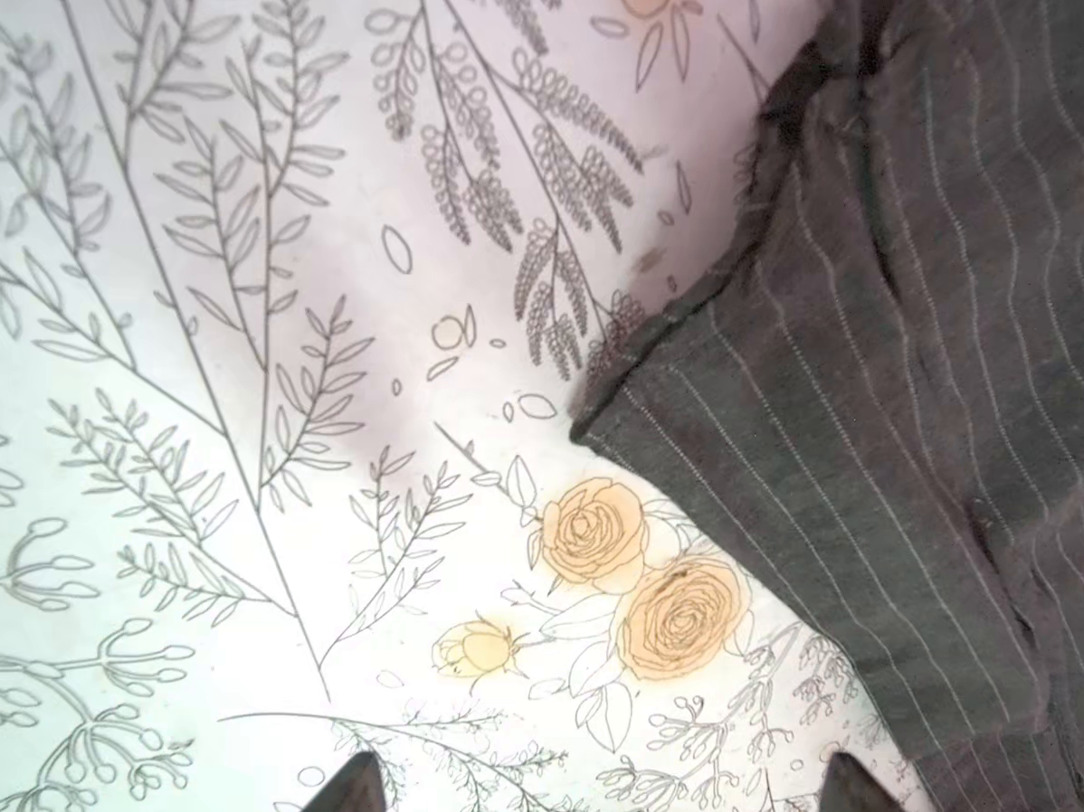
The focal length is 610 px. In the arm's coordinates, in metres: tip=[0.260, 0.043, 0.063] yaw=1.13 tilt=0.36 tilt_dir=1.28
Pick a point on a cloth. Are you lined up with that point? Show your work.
Cloth: at (1061, 394)
Where the gripper would land: (515, 573)
Error right in the image ≈ 0.159 m
Error up in the image ≈ 0.025 m
Image right, in the arm's axes = (cos(yaw), sin(yaw)) = (cos(1.13), sin(1.13)) = (0.427, 0.904)
Image up, in the arm's axes = (-sin(yaw), cos(yaw)) = (-0.904, 0.427)
Move = error right × image right + error up × image up = 0.159 × (0.427, 0.904) + 0.025 × (-0.904, 0.427) = (0.045, 0.154) m
New position = tip + move = (0.260, 0.043) + (0.045, 0.154) = (0.305, 0.197) m
Length of the move = √(0.045² + 0.154²) = 0.160 m
Lined up (within 0.02 m)? 0.160 ≥ 0.02, so no
